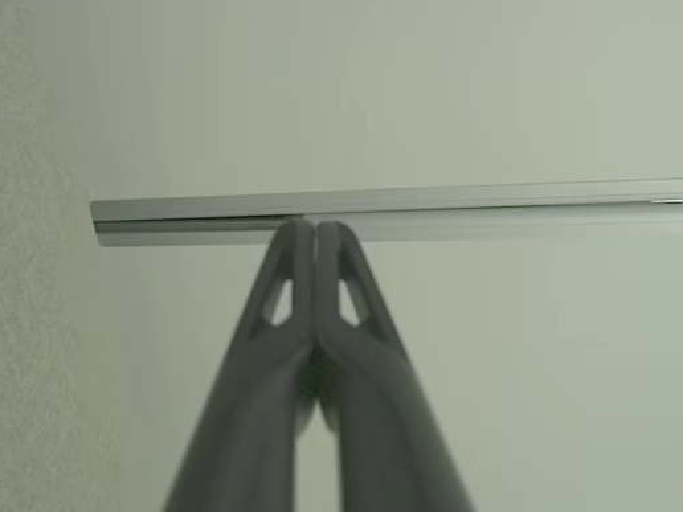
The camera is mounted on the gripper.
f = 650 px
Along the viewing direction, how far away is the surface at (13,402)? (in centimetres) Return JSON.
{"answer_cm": 29.0}
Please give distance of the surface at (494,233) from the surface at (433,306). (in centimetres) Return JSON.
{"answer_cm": 11.4}
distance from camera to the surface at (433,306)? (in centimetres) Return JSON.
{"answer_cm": 76.6}
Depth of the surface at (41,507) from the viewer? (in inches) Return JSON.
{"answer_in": 12.4}
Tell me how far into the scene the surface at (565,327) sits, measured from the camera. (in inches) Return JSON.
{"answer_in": 30.3}
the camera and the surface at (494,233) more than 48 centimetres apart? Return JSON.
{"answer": true}
